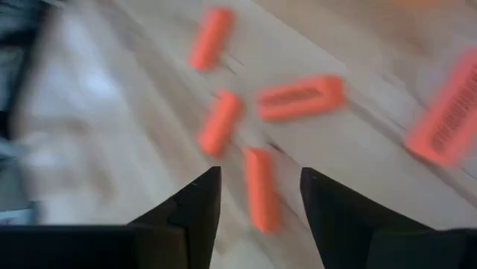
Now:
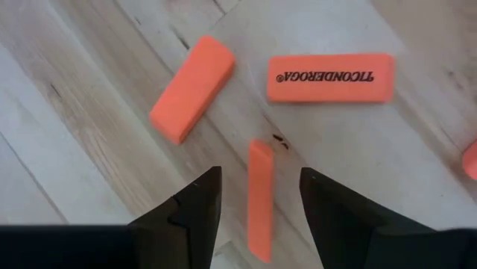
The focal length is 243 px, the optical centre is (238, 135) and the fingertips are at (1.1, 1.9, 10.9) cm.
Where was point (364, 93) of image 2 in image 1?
[318, 104]
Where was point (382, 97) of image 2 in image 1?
[331, 104]
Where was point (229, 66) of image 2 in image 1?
[238, 105]
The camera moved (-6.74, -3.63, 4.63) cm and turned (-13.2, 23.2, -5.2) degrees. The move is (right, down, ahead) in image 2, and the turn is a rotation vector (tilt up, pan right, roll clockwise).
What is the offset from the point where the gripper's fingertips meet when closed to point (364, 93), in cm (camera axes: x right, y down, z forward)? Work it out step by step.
Same point in image 1: (318, 104)
Lens distortion: small
Corrected for the turn = (318, 104) rotated by (13.2, -23.2, 5.2) degrees = (223, 50)
Disparity in x = 223 - 364 = -141 px
Pixels from centre = 223 - 238 = -15 px
Depth = (focal length * move right - pixels from centre * move ahead) / disparity = (243 * (-6.74) - (-15) * 4.63) / (-141) = (-1637.82 - (-69.45)) / (-141) = -1568.37 / (-141) = 11.1 cm
Right of the camera = (x - centre x) * depth / focal length = (364 - 238) * 11.1 / 243 = 5.8 cm
Down from the camera = (y - centre y) * depth / focal length = (93 - 135) * 11.1 / 243 = -1.9 cm
From the fingertips = (right, down, depth) - fingertips = (5.8, -1.9, 11.1) - (1.1, 1.9, 10.9) = (4.7, -3.8, 0.2) cm
Between the fingers? no
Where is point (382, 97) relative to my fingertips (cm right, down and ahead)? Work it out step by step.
Same point in image 1: (331, 104)
Lens distortion: small
Corrected for the turn = (331, 104) rotated by (13.2, -23.2, 5.2) degrees = (235, 52)
Disparity in x = 235 - 382 = -147 px
Pixels from centre = 235 - 238 = -3 px
Depth = (focal length * move right - pixels from centre * move ahead) / disparity = (243 * (-6.74) - (-3) * 4.63) / (-147) = (-1637.82 - (-13.89)) / (-147) = -1623.93 / (-147) = 11.0 cm
Right of the camera = (x - centre x) * depth / focal length = (382 - 238) * 11.0 / 243 = 6.5 cm
Down from the camera = (y - centre y) * depth / focal length = (97 - 135) * 11.0 / 243 = -1.7 cm
From the fingertips = (right, down, depth) - fingertips = (6.5, -1.7, 11.0) - (1.1, 1.9, 10.9) = (5.4, -3.6, 0.1) cm
Between the fingers? no
